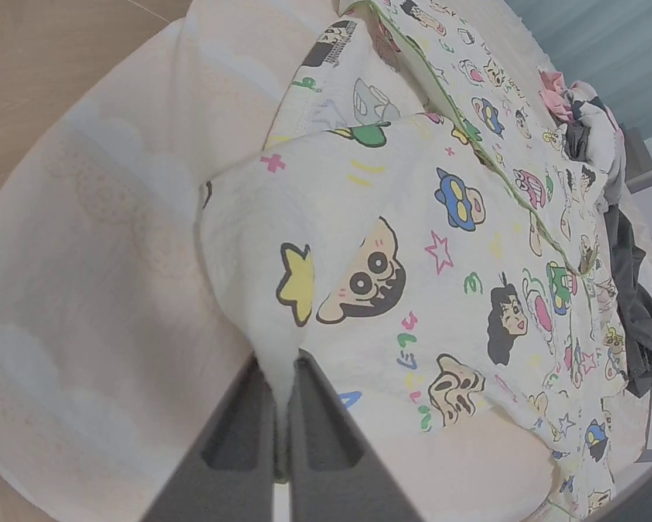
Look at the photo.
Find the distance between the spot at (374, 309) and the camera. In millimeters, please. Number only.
125
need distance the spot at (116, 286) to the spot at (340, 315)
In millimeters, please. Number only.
79
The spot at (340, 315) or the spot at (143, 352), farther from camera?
spot at (340, 315)
